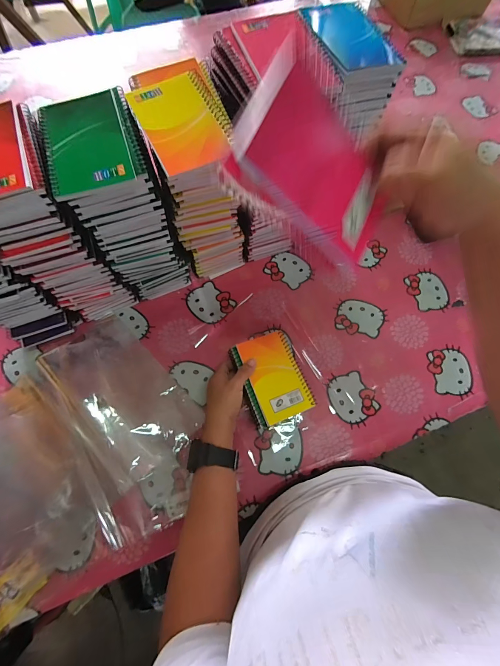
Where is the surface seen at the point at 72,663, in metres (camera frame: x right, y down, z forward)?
(-0.609, 1.136, 0.997)

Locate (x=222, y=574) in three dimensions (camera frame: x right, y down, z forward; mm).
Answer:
(-29, 254, 304)

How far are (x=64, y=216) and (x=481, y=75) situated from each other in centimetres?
108.1

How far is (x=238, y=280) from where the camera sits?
21.50 inches

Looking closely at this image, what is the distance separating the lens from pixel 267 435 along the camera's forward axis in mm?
458

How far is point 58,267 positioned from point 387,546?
18.35 inches

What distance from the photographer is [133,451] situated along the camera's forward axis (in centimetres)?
43.3

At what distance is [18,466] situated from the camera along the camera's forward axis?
41.9 centimetres

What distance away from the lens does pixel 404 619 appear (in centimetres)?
16.4

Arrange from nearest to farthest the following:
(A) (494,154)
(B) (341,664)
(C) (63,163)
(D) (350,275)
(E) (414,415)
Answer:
(B) (341,664) → (C) (63,163) → (E) (414,415) → (D) (350,275) → (A) (494,154)

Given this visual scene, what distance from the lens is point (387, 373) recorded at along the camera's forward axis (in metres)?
0.495

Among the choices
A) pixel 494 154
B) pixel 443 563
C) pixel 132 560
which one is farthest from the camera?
pixel 494 154

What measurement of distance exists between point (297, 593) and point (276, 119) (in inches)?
12.09

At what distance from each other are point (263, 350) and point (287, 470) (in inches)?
7.30

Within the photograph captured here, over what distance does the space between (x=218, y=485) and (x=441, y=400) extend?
0.385m

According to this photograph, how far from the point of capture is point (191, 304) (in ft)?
1.737

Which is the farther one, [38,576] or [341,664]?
[38,576]

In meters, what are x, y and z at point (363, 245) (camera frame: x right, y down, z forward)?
(0.223, -0.173, 0.571)

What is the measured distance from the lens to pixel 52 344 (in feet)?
1.597

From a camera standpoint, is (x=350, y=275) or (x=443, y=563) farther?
(x=350, y=275)

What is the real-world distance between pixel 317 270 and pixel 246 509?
1.389 ft

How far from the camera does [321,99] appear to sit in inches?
7.75

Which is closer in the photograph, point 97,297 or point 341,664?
point 341,664
